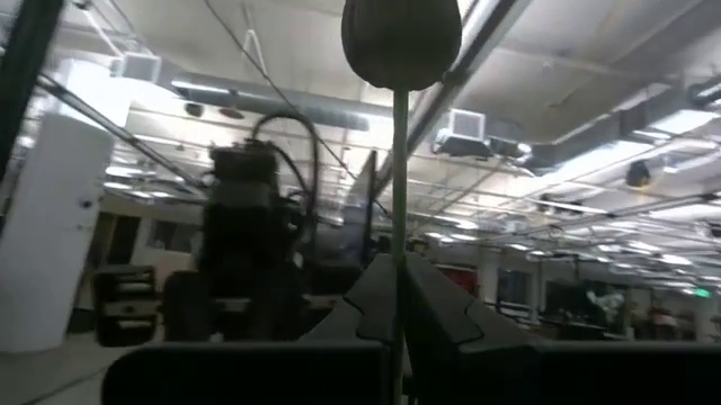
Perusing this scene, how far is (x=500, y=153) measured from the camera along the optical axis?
13.376ft

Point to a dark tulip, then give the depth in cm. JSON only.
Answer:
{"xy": [401, 41], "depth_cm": 10.1}

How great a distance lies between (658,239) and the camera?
198.19 inches

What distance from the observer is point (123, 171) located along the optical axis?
15.607ft

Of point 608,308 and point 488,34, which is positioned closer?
point 488,34

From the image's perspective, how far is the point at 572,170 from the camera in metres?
4.26

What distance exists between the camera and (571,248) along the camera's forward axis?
197.48 inches

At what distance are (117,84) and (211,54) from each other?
1.07m

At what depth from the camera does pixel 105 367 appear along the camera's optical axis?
10.808 ft

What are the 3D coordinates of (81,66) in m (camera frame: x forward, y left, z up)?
(3.620, 2.794, 1.369)

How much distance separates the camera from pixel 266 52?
3.45 metres

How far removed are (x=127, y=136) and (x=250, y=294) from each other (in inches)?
187.82

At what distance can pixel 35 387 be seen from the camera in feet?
8.99

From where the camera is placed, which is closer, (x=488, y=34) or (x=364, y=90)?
(x=488, y=34)

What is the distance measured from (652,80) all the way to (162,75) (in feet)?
14.35

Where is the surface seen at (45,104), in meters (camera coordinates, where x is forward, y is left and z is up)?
(3.496, 3.044, 0.964)

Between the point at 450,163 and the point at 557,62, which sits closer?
the point at 557,62

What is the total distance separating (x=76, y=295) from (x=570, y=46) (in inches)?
208.03
